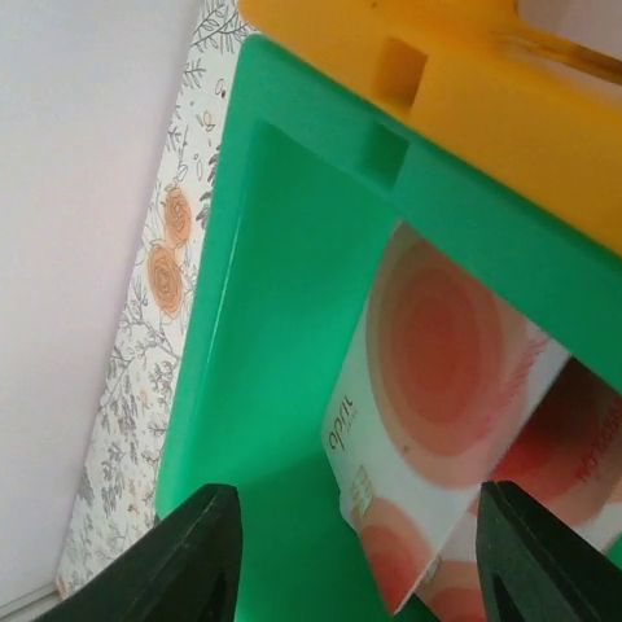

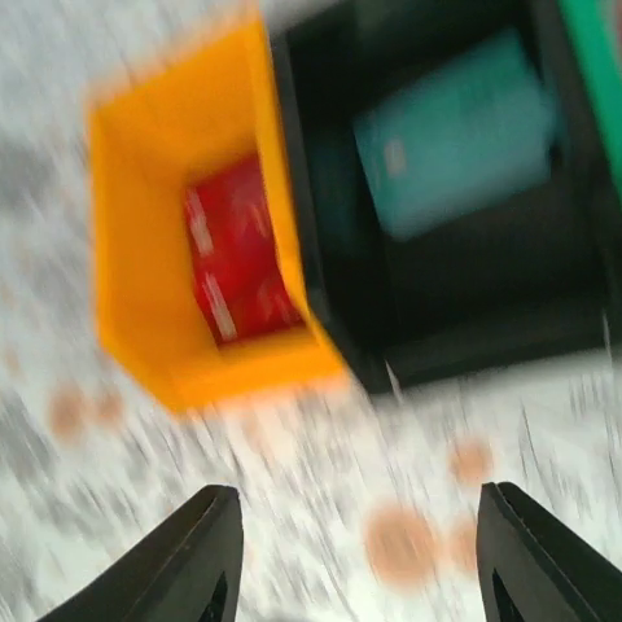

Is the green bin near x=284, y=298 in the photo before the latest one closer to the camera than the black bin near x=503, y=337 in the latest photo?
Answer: Yes
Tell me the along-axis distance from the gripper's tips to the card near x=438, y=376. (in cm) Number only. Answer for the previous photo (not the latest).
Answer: 1.7
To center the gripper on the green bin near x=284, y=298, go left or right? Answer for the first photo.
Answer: left
